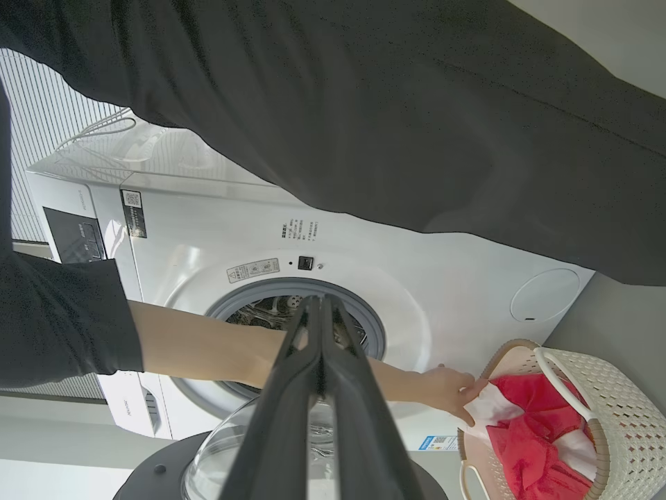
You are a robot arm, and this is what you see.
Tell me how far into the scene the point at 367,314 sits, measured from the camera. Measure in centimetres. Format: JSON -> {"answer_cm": 56.6}
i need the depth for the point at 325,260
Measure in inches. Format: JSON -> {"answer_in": 19.4}
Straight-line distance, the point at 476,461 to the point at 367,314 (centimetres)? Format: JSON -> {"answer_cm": 35.6}
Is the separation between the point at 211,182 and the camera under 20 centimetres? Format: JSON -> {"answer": false}
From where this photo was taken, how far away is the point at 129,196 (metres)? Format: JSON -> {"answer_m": 0.428}
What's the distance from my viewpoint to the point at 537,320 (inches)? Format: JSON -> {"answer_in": 22.6}
